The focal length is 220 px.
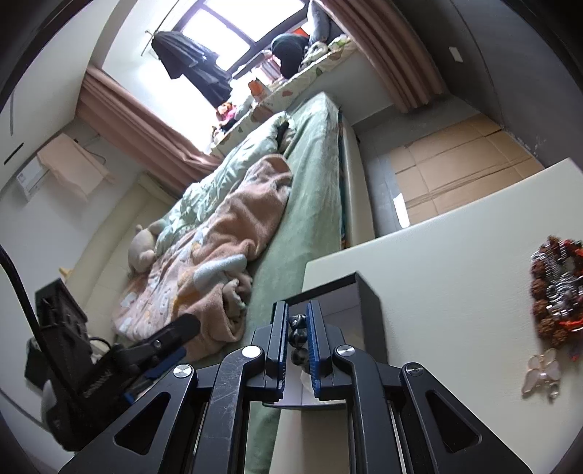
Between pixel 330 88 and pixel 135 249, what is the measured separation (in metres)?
1.76

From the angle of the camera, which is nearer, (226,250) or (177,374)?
(177,374)

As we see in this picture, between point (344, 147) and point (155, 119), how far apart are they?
1.71m

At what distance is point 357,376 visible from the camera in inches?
2.50

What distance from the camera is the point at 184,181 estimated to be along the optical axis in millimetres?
1935

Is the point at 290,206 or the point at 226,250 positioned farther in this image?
the point at 290,206

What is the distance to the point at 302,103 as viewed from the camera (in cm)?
126.7

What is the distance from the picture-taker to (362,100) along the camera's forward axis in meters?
1.28

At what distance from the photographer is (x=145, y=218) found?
193.0 cm

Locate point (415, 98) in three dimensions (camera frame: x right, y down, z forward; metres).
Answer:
(0.790, -0.997, 1.057)

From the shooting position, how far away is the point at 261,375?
7.2cm

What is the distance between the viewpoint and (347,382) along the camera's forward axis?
0.216 feet

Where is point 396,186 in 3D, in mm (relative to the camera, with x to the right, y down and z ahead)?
(475, -302, 945)

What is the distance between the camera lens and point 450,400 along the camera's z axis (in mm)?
44

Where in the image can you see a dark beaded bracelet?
(298, 334)

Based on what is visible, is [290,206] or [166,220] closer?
[290,206]

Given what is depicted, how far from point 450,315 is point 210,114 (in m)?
2.70

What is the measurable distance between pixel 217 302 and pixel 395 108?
1.66m
